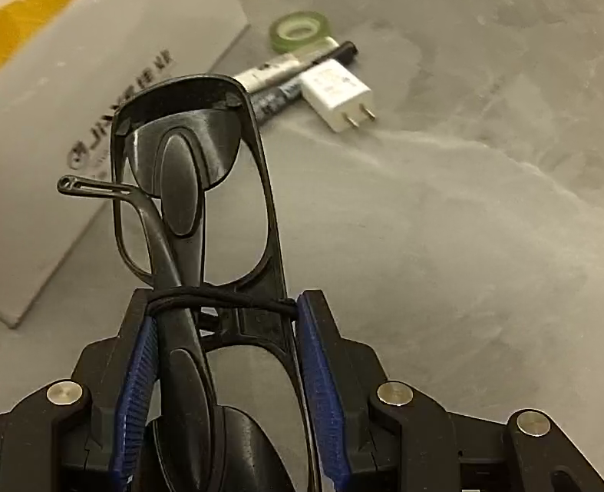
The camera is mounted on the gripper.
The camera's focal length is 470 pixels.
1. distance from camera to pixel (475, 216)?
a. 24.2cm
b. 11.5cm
a
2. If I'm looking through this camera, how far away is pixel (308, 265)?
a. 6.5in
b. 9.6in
b
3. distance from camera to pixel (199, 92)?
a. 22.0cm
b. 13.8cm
b
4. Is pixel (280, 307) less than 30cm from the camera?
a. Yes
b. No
a
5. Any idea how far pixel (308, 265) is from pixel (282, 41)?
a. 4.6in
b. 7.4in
b
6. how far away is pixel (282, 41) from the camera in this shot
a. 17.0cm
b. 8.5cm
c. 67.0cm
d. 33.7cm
d
